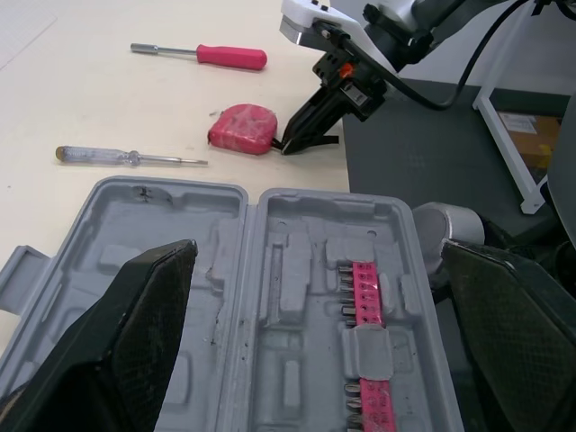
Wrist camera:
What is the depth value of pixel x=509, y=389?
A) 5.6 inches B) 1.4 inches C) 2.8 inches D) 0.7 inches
C
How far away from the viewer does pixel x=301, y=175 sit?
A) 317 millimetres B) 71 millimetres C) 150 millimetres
A
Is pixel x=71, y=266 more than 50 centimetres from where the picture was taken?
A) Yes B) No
B
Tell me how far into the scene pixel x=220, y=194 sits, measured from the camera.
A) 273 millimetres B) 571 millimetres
A
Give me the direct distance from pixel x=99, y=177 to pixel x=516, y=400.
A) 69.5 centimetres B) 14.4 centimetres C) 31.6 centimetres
C
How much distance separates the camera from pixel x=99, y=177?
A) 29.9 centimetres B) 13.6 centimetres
A
